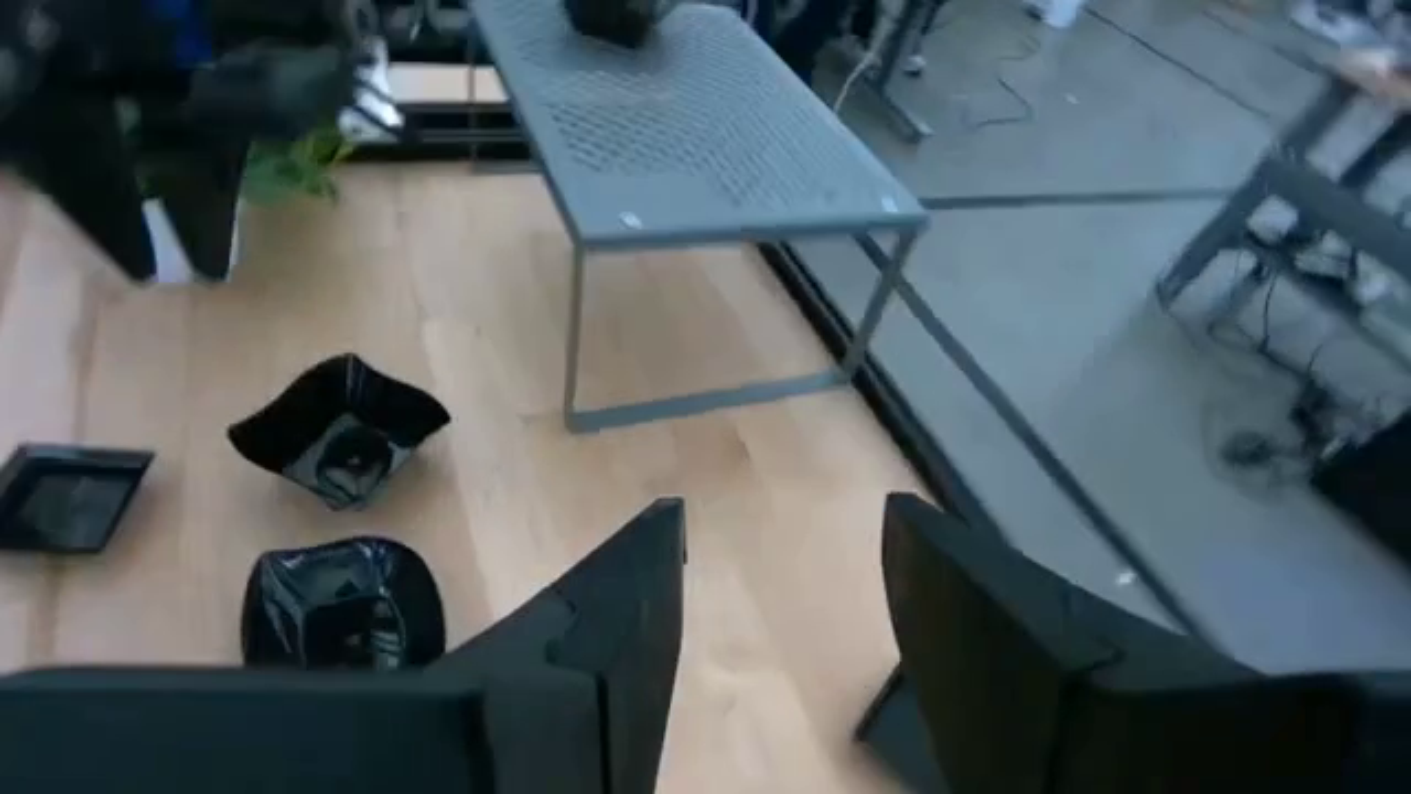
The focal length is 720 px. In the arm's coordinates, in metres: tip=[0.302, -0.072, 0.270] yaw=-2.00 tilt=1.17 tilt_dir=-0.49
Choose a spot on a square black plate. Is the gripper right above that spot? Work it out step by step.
Square black plate: pixel (67, 484)
Spot straight below the gripper: below the image
Offset right in the image: about -0.304 m
Offset up in the image: about 0.163 m
Image right, in the arm's axes = (cos(yaw), sin(yaw)) = (cos(-2.00), sin(-2.00)) = (-0.416, -0.909)
Image up, in the arm's axes = (-sin(yaw), cos(yaw)) = (0.909, -0.416)
Move = offset right * image right + offset up * image up = -0.304 * (-0.416, -0.909) + 0.163 * (0.909, -0.416) = (0.275, 0.209) m
New position = tip + move = (0.302, -0.072) + (0.275, 0.209) = (0.577, 0.137) m
Length of the move = sqrt(0.275^2 + 0.209^2) = 0.345 m
Lined up (within 0.02 m)? 0.345 >= 0.02, so no
